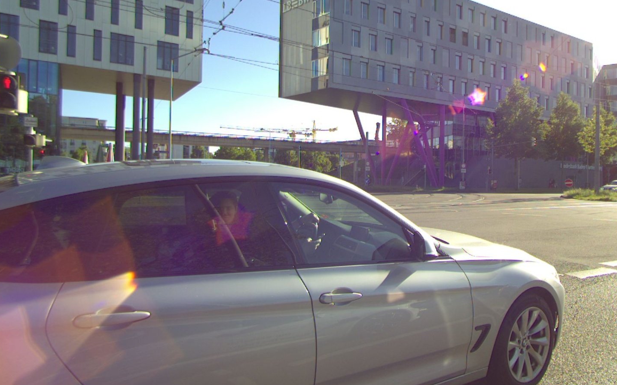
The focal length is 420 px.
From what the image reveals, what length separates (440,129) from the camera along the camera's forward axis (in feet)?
201

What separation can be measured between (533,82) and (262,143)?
48501mm

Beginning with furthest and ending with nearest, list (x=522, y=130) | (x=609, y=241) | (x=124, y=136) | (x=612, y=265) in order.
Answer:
(x=124, y=136), (x=522, y=130), (x=609, y=241), (x=612, y=265)

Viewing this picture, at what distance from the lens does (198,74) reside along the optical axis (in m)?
43.9

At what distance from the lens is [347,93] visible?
5639cm

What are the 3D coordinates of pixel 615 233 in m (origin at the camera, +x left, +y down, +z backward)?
(-7.73, 0.99, -10.22)

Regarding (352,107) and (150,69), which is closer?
(150,69)

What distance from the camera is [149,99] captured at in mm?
43545

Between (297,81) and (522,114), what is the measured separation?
2886 cm

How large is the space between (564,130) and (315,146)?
38900 millimetres

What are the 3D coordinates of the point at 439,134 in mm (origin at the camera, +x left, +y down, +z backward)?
(-19507, -8219, -61214)

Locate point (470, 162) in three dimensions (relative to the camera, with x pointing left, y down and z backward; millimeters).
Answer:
(-25781, -4616, -65405)

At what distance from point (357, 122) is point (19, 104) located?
6348 cm

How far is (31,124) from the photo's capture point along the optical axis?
624 inches

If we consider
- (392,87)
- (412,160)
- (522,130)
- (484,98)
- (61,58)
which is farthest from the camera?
(412,160)

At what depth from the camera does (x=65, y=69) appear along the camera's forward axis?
135ft

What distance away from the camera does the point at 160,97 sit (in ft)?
181

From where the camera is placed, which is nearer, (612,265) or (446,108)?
(612,265)

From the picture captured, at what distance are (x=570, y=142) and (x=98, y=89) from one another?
60504 mm

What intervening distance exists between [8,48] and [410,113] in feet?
196

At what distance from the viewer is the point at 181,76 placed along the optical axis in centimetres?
4303

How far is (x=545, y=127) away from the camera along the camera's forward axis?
59339mm

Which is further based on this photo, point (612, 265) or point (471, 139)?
point (471, 139)
